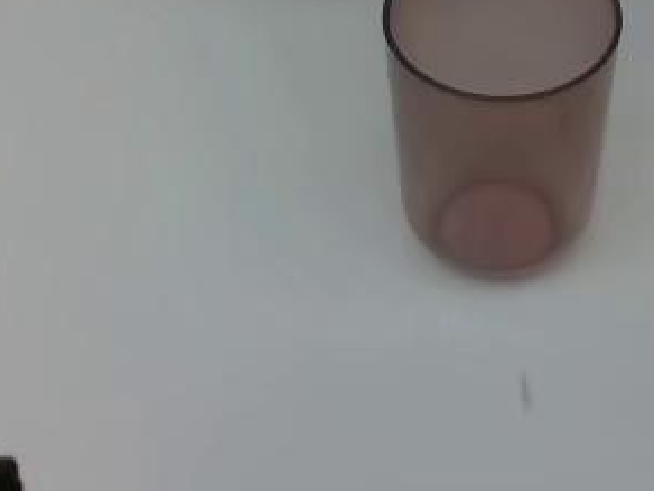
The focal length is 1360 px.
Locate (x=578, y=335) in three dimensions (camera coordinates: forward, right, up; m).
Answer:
(0.442, 0.082, -0.029)

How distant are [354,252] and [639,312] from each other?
0.320 ft

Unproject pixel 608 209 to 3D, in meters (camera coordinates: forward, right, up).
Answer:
(0.471, 0.098, 0.012)

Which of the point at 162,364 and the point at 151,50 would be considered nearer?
the point at 162,364

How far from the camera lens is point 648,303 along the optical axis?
1.466 feet

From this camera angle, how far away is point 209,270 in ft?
1.54

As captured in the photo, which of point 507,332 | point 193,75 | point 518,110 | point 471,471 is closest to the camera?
point 518,110

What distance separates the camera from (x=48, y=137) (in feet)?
1.67

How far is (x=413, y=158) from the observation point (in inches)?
16.68

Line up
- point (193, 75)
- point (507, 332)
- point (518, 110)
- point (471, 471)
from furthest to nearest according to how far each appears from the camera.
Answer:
point (193, 75) > point (507, 332) > point (471, 471) > point (518, 110)

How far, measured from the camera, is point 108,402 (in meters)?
0.44

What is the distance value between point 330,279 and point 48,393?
3.84 inches

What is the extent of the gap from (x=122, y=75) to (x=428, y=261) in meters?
0.15

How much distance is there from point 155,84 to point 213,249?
84 millimetres

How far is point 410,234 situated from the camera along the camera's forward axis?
0.47 metres

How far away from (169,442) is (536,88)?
15.9cm

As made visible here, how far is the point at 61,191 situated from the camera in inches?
19.46

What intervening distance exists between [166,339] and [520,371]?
0.12 metres

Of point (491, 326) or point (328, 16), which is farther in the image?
point (328, 16)

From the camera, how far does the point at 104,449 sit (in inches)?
17.00

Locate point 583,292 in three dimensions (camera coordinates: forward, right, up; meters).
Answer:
(0.451, 0.085, -0.016)

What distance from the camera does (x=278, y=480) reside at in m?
0.42

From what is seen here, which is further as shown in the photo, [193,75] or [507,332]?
[193,75]
